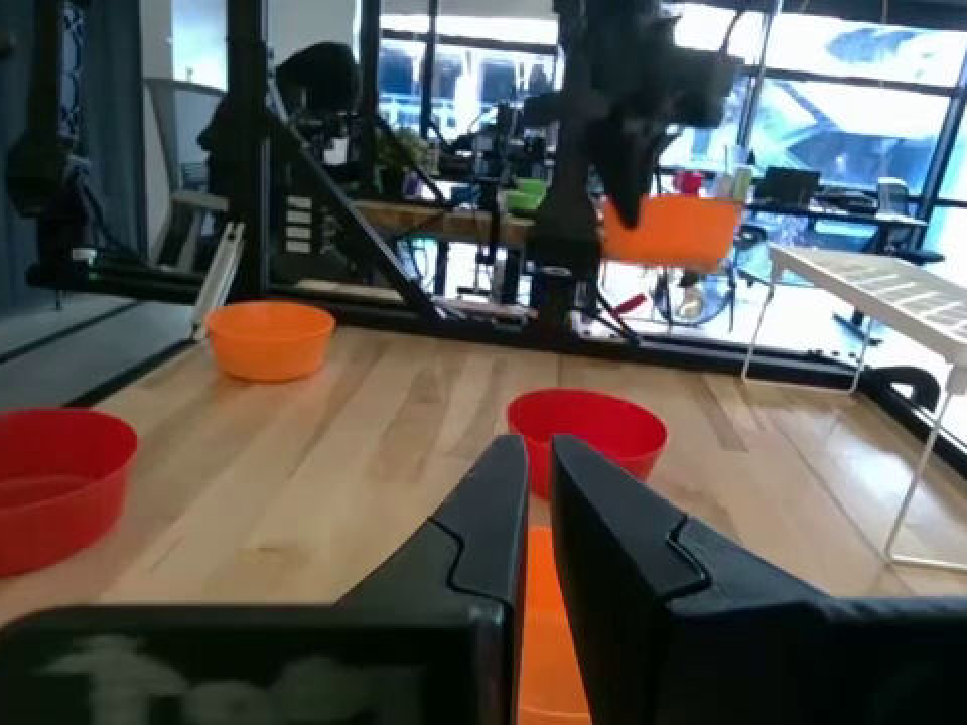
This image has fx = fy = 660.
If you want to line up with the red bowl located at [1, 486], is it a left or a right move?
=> left
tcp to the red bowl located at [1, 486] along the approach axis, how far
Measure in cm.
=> 24.5
